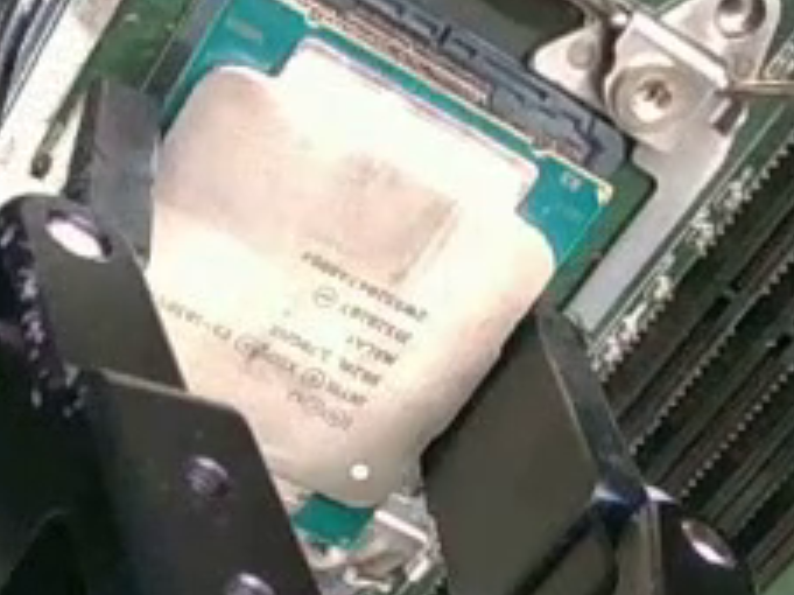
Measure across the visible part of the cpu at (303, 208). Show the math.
Physical size ≈ 4.5 cm
Opposite edges: (167, 110), (499, 350)
Size in pixels = √((499 - 167)² + (350 - 110)²) = 410 px
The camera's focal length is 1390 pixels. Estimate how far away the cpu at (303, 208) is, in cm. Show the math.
Depth = focal length · physical size / size in pixels = 1390 · 4.5 / 410 = 15.3 cm
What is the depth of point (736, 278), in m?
0.169
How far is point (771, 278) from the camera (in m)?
0.173
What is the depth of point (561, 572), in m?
0.126
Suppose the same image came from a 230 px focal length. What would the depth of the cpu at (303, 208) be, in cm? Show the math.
Depth = focal length · physical size / size in pixels = 230 · 4.5 / 410 = 2.5 cm
